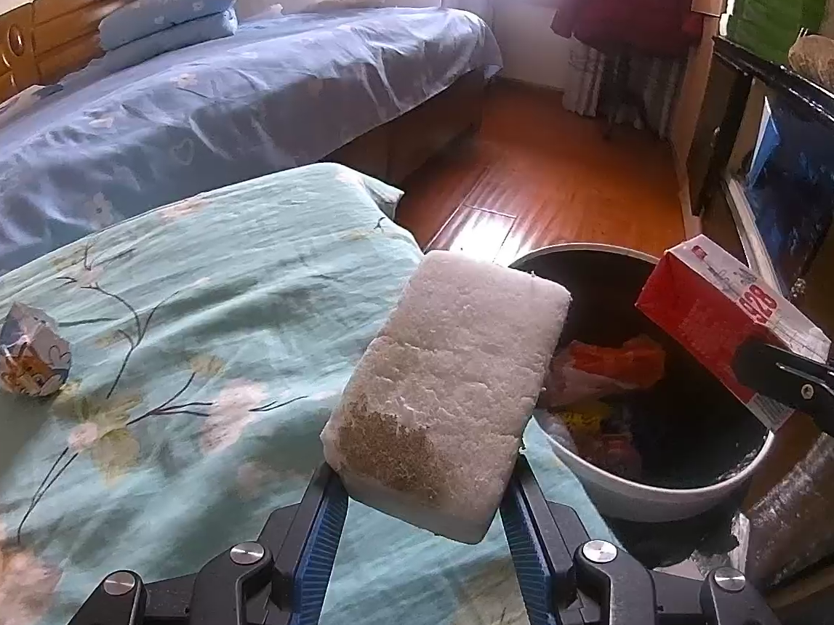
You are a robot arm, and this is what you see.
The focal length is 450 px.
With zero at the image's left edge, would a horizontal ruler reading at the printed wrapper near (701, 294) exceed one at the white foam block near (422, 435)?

yes

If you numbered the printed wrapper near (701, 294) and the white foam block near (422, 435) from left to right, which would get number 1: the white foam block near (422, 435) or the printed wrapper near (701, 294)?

the white foam block

